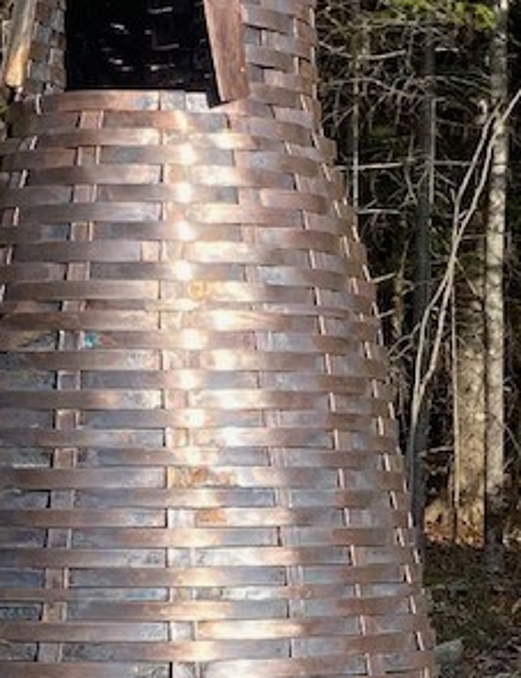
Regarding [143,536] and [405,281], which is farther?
[405,281]

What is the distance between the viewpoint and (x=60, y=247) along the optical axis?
4.02 metres

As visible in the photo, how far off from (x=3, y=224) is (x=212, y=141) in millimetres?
474

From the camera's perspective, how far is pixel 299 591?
155 inches

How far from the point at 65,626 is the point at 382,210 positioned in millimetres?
11773

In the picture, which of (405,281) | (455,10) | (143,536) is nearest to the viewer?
(143,536)

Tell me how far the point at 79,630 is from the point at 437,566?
11032 mm

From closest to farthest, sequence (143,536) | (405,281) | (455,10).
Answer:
(143,536) → (455,10) → (405,281)

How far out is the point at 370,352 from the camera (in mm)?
4287

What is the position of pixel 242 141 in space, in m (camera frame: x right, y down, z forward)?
(-0.04, -0.40, 4.08)

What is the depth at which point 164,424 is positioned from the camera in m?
3.91

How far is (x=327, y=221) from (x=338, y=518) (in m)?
0.63

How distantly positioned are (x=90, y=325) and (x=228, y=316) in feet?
0.90

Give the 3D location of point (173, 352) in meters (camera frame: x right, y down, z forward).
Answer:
(-0.17, 0.03, 3.94)

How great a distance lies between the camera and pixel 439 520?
17.5m

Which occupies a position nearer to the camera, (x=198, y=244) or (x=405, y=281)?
(x=198, y=244)

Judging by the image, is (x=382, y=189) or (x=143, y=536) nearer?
(x=143, y=536)

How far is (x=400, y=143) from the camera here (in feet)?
57.7

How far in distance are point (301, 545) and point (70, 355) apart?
59cm

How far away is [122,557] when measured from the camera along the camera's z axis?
386 centimetres

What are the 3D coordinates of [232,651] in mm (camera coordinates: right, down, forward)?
(-54, 593, 3865)

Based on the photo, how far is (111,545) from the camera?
3.86m

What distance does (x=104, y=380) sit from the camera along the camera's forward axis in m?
3.92
